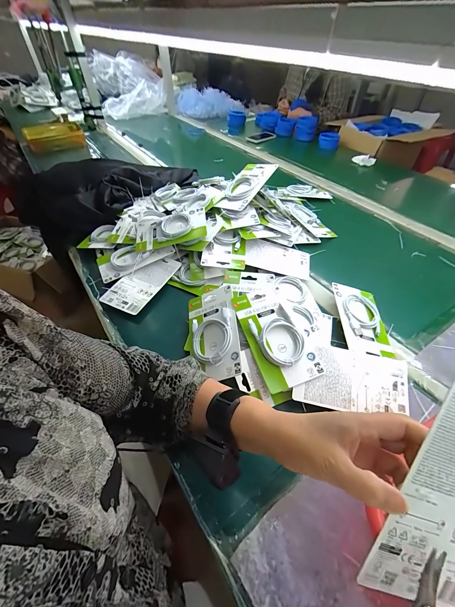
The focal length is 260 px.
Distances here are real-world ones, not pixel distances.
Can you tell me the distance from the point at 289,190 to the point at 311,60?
501mm

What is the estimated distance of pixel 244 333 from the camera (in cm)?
45.8

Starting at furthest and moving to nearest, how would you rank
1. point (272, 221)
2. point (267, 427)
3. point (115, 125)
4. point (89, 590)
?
1. point (115, 125)
2. point (272, 221)
3. point (267, 427)
4. point (89, 590)

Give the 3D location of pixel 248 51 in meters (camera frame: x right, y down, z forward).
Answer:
(0.042, -0.518, 0.540)

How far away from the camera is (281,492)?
0.346m

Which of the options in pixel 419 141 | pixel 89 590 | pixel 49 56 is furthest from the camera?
pixel 49 56

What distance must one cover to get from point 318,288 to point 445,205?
1231 mm

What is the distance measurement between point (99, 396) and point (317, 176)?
106.6 cm

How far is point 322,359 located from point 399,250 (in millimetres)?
472

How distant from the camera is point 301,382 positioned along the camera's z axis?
16.58 inches

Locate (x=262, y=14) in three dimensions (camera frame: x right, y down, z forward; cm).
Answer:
(6.5, -54.5, 49.6)

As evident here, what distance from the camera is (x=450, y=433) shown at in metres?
0.195

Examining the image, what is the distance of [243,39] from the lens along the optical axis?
1.681 ft

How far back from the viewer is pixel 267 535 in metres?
0.318

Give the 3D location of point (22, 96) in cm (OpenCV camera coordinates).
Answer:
(-137.0, -138.3, 175.8)

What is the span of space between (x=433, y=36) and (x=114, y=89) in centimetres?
237.0

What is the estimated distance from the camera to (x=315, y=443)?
0.225 metres

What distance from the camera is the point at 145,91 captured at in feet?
5.006

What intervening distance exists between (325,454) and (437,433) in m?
0.082

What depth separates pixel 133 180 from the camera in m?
0.846

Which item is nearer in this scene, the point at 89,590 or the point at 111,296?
the point at 89,590

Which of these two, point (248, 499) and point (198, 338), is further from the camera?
point (198, 338)

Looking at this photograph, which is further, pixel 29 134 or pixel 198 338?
pixel 29 134
